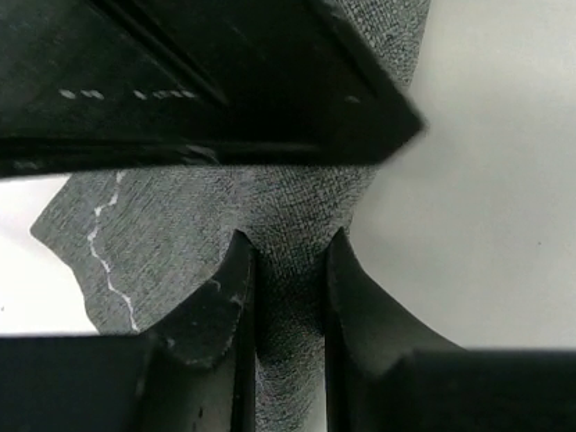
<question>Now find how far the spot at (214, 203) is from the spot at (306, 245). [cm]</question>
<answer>5.4 cm</answer>
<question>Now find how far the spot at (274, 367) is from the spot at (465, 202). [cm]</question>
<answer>6.6 cm</answer>
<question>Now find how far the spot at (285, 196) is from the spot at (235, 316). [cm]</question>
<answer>4.9 cm</answer>
